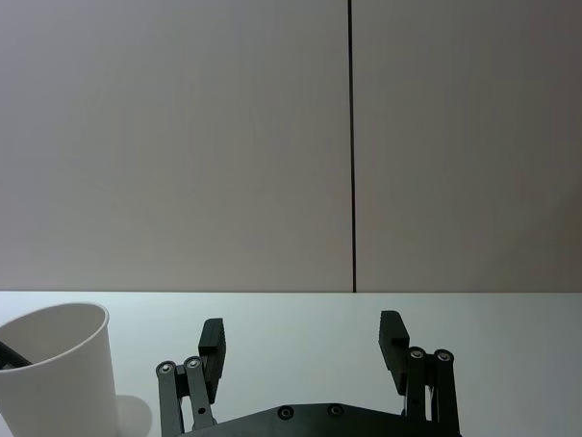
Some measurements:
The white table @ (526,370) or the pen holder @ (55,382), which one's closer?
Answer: The pen holder is nearer the lens.
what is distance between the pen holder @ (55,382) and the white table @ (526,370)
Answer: Just about 40.6 cm.
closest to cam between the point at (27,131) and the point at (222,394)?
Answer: Going with the point at (222,394).
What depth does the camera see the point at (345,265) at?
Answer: Somewhere near 51.1 cm.
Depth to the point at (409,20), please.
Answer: I'd say 40.0 cm.
